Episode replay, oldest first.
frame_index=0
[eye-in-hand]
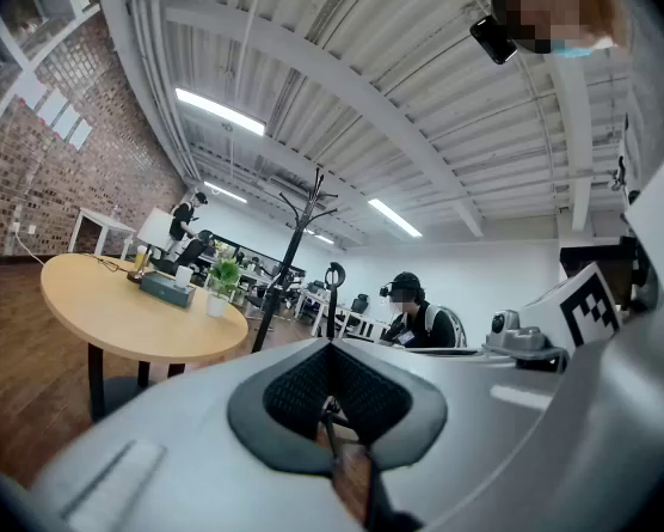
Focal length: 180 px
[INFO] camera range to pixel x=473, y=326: 2.7 metres
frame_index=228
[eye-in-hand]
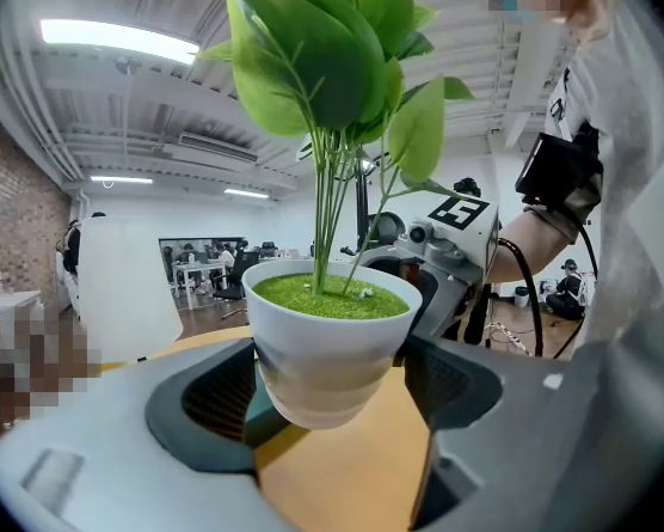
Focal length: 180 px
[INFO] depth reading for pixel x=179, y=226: 3.9 metres
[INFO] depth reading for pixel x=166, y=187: 3.3 metres
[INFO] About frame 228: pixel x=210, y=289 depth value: 3.8 metres
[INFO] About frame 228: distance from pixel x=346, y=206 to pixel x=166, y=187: 4.8 metres
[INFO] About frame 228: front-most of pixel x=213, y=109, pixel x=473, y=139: Pixel x=213, y=109
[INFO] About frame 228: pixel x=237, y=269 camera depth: 2.6 metres
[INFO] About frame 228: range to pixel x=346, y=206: 4.4 metres
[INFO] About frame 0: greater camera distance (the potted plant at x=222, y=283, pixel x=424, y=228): Pixel x=424, y=228
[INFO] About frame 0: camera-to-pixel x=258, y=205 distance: 5.2 metres
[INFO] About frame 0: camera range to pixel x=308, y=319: 5.4 metres
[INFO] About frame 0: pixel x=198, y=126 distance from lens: 2.4 metres
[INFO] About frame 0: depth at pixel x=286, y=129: 2.3 metres
